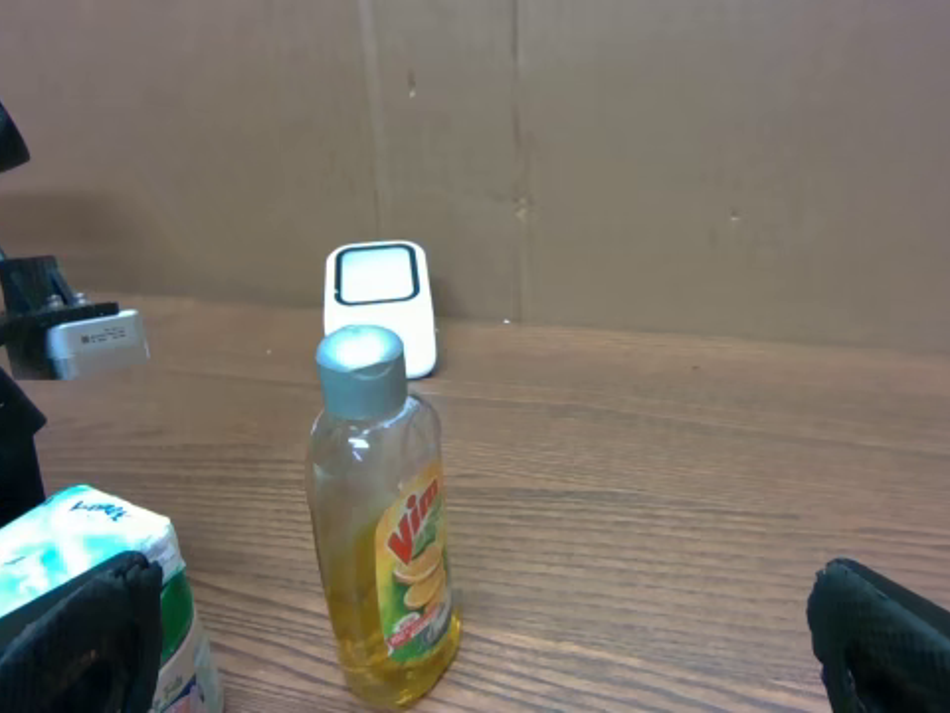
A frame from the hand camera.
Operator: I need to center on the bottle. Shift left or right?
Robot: Left
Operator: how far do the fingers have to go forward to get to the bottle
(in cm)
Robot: About 12.2 cm
